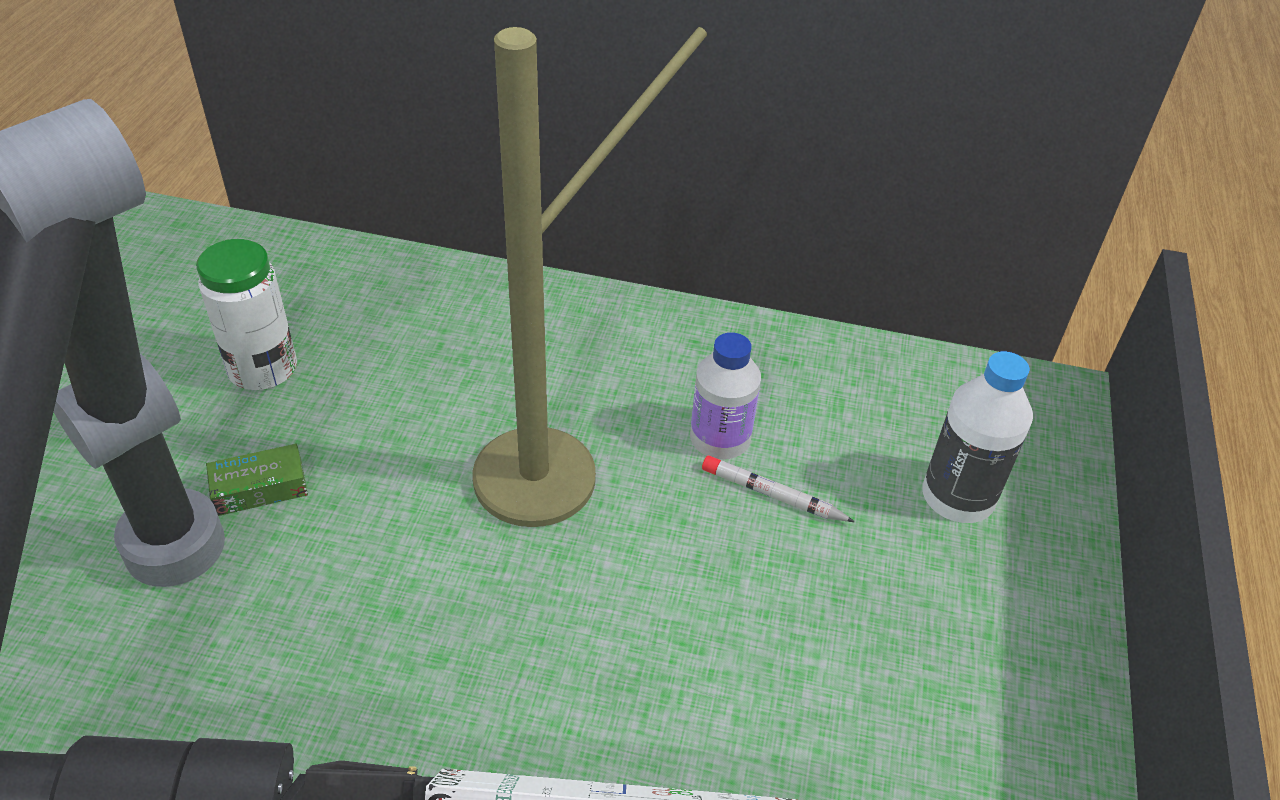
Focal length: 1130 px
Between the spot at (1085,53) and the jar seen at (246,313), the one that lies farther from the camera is the spot at (1085,53).
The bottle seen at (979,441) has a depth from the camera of 860 mm.
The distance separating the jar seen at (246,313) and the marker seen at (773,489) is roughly 458 mm.
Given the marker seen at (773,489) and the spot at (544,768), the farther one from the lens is the marker seen at (773,489).
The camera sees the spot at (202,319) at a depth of 1060 mm.
